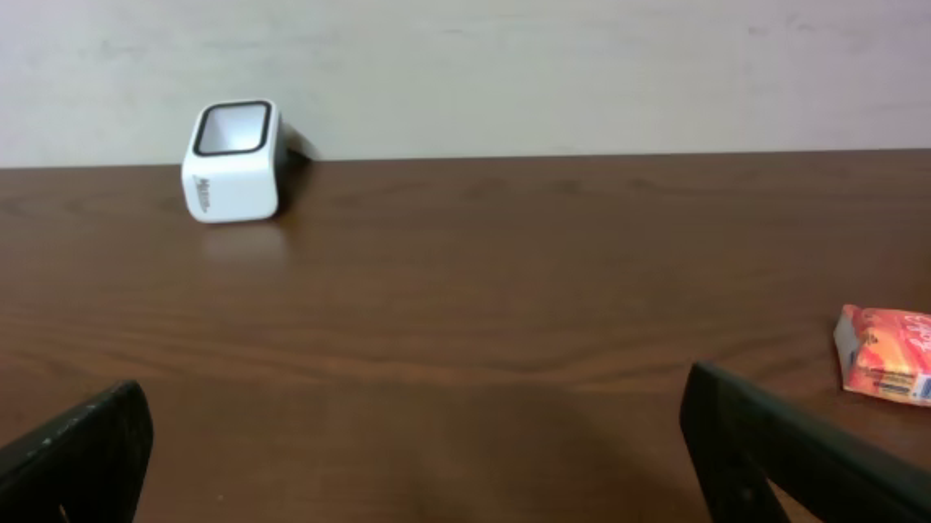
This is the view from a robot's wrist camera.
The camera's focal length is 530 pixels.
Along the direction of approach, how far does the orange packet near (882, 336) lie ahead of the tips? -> 16.9 centimeters
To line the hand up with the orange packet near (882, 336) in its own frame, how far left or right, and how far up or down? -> 26.4 centimeters to the right; 10.4 centimeters down
